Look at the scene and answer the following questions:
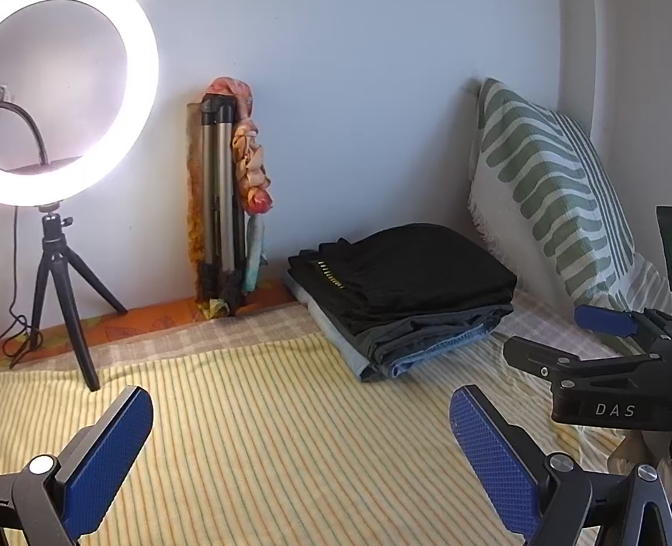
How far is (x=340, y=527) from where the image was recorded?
0.23m

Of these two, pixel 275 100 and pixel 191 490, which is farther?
pixel 275 100

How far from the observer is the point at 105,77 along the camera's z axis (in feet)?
0.98

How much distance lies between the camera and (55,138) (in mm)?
290

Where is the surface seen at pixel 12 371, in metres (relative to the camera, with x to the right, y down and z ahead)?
(-0.400, 0.122, 0.293)

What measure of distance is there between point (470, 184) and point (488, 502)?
70.3cm

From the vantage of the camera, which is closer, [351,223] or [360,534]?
[360,534]

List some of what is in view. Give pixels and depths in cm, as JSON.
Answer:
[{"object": "small tripod", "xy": [58, 265], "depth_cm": 30.9}, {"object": "scarf", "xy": [250, 156], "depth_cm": 41.6}]

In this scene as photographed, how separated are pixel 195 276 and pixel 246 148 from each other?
199 mm

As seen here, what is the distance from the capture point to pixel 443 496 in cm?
25.7

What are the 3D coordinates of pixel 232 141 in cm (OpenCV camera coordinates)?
(-12.2, -16.0, 39.7)

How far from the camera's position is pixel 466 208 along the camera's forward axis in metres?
0.81

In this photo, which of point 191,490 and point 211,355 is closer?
point 191,490

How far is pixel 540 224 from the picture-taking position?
0.62 m

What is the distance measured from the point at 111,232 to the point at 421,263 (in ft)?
1.39

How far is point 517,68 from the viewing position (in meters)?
0.73

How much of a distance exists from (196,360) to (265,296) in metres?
0.18

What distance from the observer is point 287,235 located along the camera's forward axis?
0.58 metres
